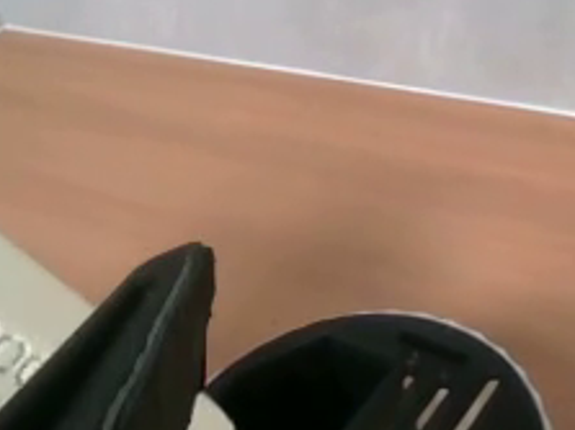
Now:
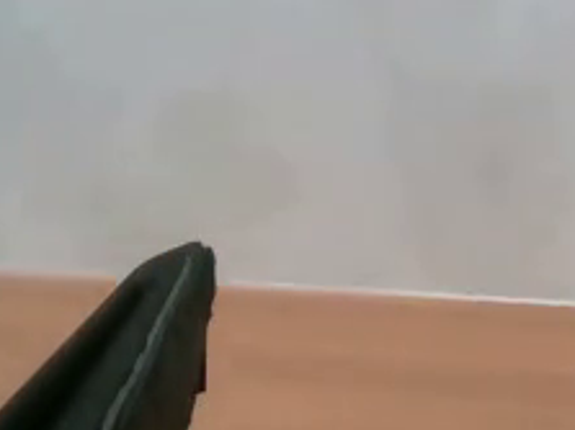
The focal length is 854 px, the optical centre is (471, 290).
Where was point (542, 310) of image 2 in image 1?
out of view
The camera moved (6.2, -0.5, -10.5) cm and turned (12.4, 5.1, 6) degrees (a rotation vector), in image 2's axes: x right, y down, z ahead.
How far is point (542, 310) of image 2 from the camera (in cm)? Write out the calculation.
Match in image 1: out of view, so can't triangulate
Estimated depth ≈ 83.9 cm
